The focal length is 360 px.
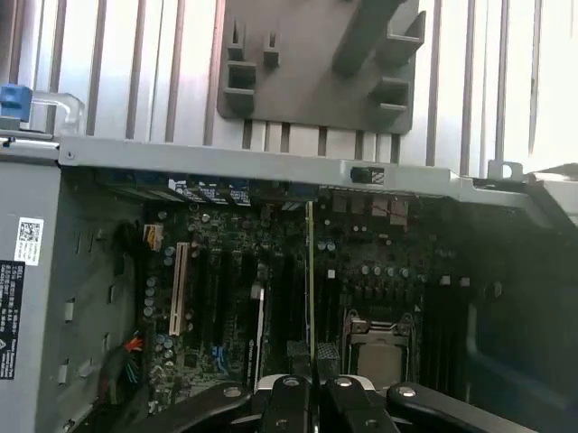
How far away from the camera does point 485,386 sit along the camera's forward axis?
0.33 meters

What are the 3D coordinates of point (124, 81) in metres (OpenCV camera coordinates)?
(-0.167, -0.144, 0.364)

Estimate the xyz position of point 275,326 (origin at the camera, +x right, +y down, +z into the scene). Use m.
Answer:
(-0.011, 0.102, 0.349)

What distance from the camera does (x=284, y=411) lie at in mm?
98

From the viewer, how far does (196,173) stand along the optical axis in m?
0.20

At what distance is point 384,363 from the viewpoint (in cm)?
34.9

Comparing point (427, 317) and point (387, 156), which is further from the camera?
point (387, 156)

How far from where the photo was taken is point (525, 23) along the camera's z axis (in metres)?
0.40

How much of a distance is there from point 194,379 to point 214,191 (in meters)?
0.19

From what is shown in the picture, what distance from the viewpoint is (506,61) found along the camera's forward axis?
1.311 ft

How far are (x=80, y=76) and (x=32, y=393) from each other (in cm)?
30.2

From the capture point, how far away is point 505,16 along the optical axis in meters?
0.40

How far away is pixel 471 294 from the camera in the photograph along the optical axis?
36.2cm

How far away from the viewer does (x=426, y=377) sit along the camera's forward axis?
35.6 cm

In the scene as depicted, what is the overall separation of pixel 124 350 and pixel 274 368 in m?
0.14

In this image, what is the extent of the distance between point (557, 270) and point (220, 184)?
24.6cm

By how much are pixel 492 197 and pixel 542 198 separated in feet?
0.10

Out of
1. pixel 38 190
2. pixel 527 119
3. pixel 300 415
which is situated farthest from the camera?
pixel 527 119

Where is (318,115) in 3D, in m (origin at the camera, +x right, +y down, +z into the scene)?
(0.032, -0.112, 0.375)

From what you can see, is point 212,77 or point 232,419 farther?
point 212,77

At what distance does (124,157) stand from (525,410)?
34.5 cm

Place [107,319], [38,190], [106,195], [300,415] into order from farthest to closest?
[107,319]
[106,195]
[38,190]
[300,415]

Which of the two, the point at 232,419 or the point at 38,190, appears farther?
the point at 38,190
